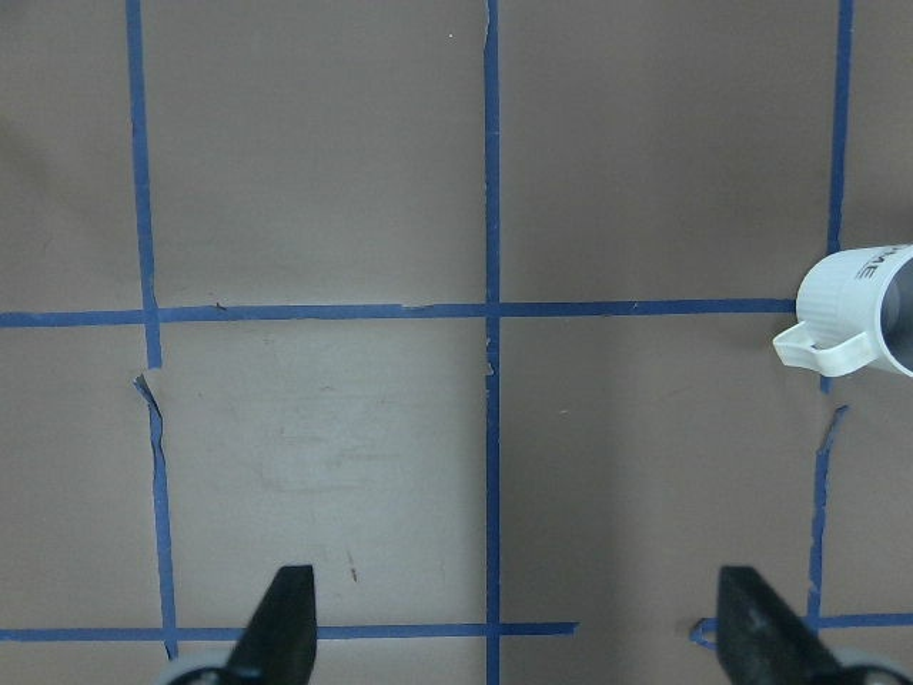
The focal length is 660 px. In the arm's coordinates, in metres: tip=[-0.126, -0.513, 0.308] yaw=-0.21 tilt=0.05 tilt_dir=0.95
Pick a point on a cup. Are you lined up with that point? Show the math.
Cup: at (853, 303)
Where the gripper would land: (472, 397)
Gap right in the image ≈ 0.227 m
Gap up in the image ≈ 0.062 m
Image right, in the arm's axes = (cos(yaw), sin(yaw)) = (cos(-0.21), sin(-0.21)) = (0.978, -0.208)
Image up, in the arm's axes = (-sin(yaw), cos(yaw)) = (0.208, 0.978)
Move = gap right × image right + gap up × image up = 0.227 × (0.978, -0.208) + 0.062 × (0.208, 0.978) = (0.235, 0.013) m
Target = tip + move = (-0.126, -0.513) + (0.235, 0.013) = (0.109, -0.500) m
Distance to move = √(0.235² + 0.013²) = 0.235 m
Lined up (within 0.02 m)? 0.235 ≥ 0.02, so no
